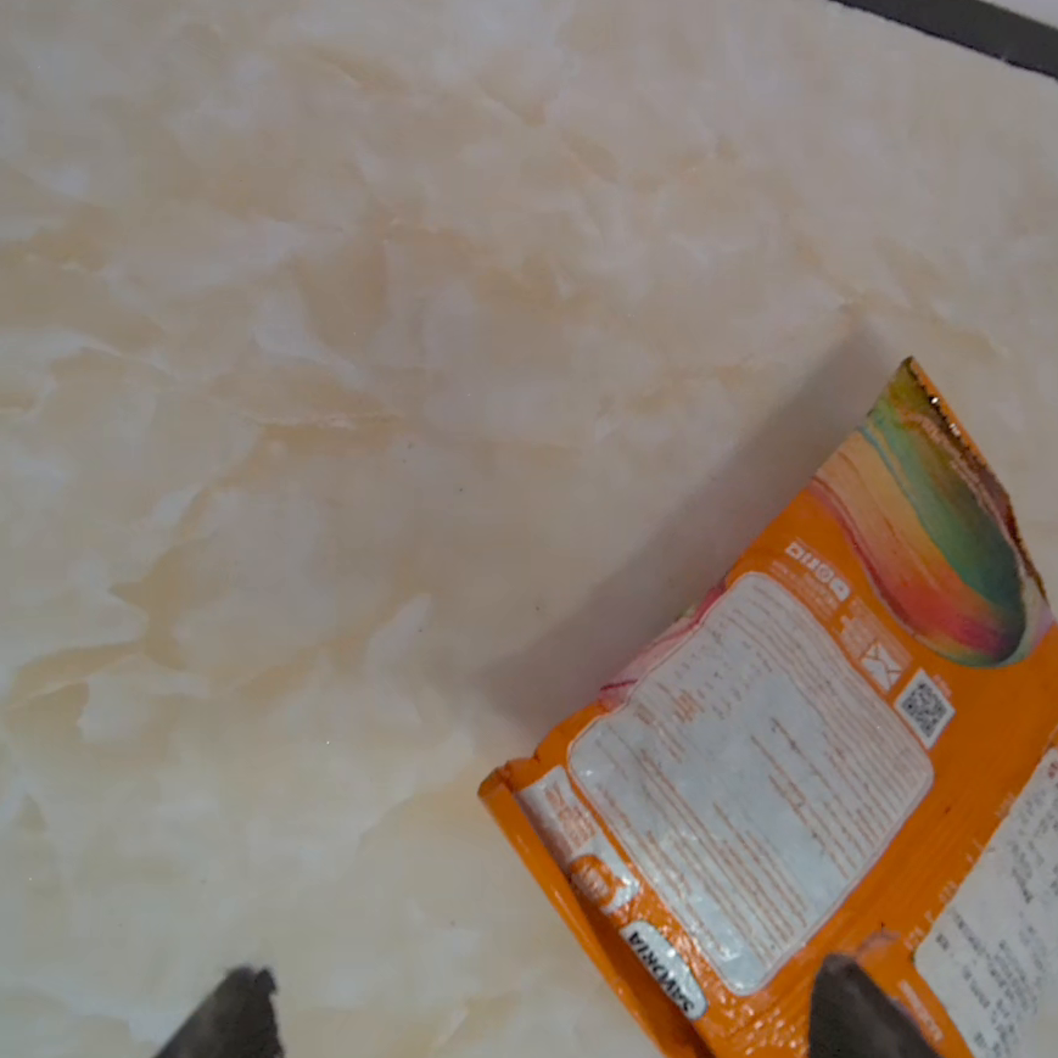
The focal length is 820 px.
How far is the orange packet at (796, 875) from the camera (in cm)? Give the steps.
Actual size ≈ 13.1 cm
Edge pixels: (645, 1027), (1053, 621)
Size in the image = √((1053 - 645)² + (1027 - 621)²) = 576 px
Depth = focal length × actual size / size in the image = 820 × 13.1 / 576 = 18.6 cm
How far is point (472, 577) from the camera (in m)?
0.190
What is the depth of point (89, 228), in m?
0.174
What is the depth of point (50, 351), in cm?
16.8
